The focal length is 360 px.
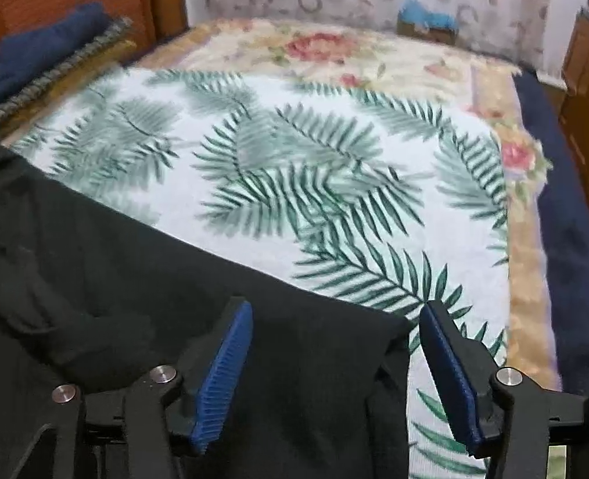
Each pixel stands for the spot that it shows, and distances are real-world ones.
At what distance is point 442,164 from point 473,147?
4.6 cm

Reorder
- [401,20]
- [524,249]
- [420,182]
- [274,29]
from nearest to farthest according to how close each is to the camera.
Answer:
1. [420,182]
2. [524,249]
3. [274,29]
4. [401,20]

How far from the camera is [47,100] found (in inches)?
15.21

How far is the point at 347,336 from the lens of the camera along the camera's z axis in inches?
6.97

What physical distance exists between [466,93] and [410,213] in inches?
35.51

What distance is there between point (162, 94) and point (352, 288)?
33.5cm

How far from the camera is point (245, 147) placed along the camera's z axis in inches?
11.99

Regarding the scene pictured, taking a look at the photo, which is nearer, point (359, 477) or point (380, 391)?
point (359, 477)

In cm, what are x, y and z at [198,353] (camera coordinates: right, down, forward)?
(-2.5, 2.9, 8.8)

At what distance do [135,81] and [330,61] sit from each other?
2.676 ft

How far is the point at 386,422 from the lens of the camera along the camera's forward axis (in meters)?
0.147

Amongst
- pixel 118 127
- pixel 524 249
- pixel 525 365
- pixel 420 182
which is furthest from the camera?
pixel 524 249

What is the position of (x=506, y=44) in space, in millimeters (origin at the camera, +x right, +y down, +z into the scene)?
(1159, -1079, 1526)

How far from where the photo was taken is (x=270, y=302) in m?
0.190

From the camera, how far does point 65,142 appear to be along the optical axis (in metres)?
0.343

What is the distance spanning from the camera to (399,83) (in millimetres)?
960

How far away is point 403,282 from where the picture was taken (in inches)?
8.17

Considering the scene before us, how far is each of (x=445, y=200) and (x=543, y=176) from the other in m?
0.607

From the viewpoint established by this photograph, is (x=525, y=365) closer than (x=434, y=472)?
No

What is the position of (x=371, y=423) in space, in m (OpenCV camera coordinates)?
(0.033, 0.085, 0.146)

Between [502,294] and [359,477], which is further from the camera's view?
[502,294]

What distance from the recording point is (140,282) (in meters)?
0.198

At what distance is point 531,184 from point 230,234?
681 millimetres
